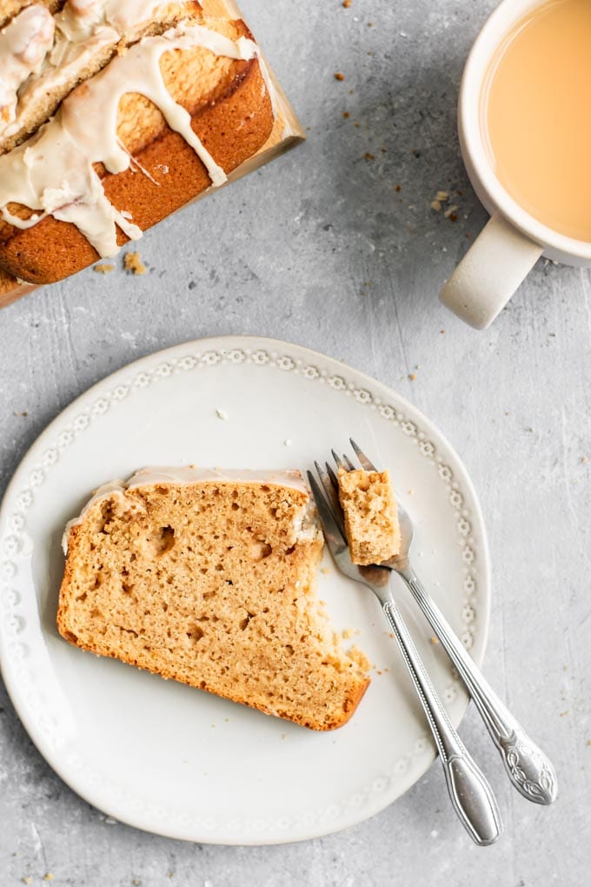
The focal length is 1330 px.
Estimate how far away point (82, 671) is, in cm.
49.8
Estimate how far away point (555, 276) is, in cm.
50.7
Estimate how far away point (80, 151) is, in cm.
42.1
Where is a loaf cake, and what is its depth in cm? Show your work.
Location: (212, 590)
Edge pixels: (82, 516), (366, 683)
Apparent size = √((366 - 82)² + (683 - 516)²) = 329 px
Actual size ≈ 12.3 cm
Distance from the camera = focal length × actual size / apparent size = 1330 × 12.3 / 329 = 49.7 cm
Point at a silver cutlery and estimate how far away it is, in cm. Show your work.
Location: (438, 718)
Edge pixels: (315, 463), (494, 841)
Apparent size = √((494 - 315)² + (841 - 463)²) = 418 px
Actual size ≈ 15.5 cm
Distance from the camera = focal length × actual size / apparent size = 1330 × 15.5 / 418 = 49.3 cm
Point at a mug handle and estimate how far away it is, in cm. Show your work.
Location: (490, 273)
Edge pixels: (459, 316), (518, 231)
Apparent size = √((518 - 459)² + (316 - 231)²) = 103 px
Actual size ≈ 3.4 cm
Distance from the camera = focal length × actual size / apparent size = 1330 × 3.4 / 103 = 43.9 cm
